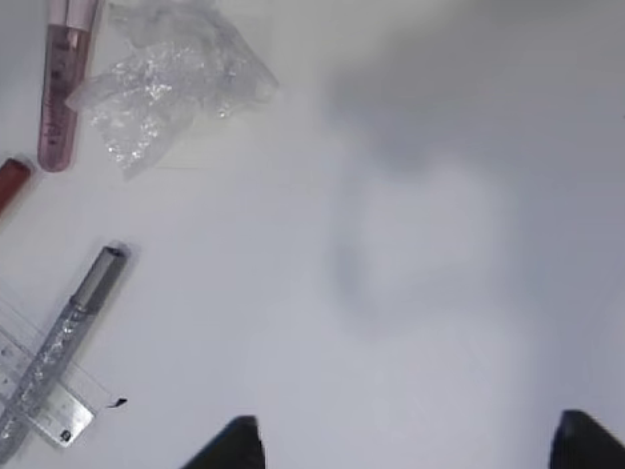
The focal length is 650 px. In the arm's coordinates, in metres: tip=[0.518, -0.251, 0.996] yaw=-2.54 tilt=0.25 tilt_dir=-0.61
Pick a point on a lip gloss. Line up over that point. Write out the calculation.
Lip gloss: at (61, 23)
Going straight down, the gripper lands at: (431, 268)
Error right in the image ≈ -0.177 m
Error up in the image ≈ 0.114 m
Image right, in the arm's axes = (cos(yaw), sin(yaw)) = (cos(-2.54), sin(-2.54)) = (-0.824, -0.566)
Image up, in the arm's axes = (-sin(yaw), cos(yaw)) = (0.566, -0.824)
Move = error right × image right + error up × image up = -0.177 × (-0.824, -0.566) + 0.114 × (0.566, -0.824) = (0.210, 0.006) m
Goal = tip + move = (0.518, -0.251) + (0.210, 0.006) = (0.728, -0.245) m
Distance to move = √(0.210² + 0.006²) = 0.210 m
Already lined up (within 0.02 m)? 0.210 ≥ 0.02, so no
